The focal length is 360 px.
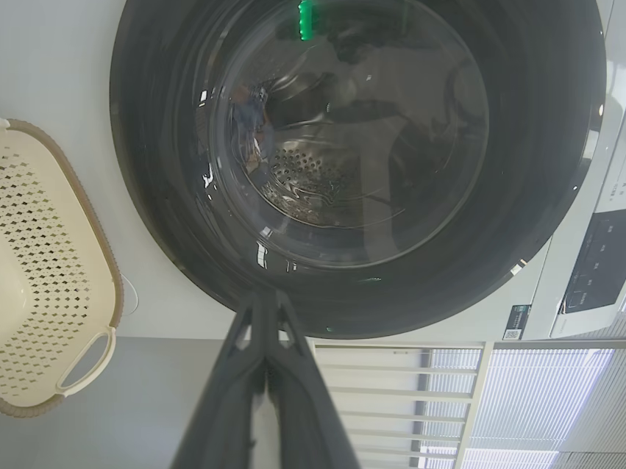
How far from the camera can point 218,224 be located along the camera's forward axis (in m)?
0.41

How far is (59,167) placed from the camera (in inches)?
15.48

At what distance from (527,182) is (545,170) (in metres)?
0.02

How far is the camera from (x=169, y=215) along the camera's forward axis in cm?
39.0

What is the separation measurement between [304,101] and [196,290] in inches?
11.90

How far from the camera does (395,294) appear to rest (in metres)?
0.43

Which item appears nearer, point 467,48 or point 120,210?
point 467,48

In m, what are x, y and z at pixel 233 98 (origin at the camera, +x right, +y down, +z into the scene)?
(-0.084, -0.143, 0.374)

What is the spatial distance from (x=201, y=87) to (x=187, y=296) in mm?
301

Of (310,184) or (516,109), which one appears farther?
(310,184)

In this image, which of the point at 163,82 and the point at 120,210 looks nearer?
the point at 163,82

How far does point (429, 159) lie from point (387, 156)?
0.04 m

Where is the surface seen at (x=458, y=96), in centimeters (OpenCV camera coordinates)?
(13.8, -13.1, 35.4)

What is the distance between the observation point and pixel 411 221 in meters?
0.41

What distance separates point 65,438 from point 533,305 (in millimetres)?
695

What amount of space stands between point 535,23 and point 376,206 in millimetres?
213

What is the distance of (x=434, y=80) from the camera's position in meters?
0.35

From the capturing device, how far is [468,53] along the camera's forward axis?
33.8 centimetres

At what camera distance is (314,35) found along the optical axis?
35.0 cm

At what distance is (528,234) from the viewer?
363 millimetres

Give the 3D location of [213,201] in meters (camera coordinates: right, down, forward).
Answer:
(-0.114, -0.038, 0.406)
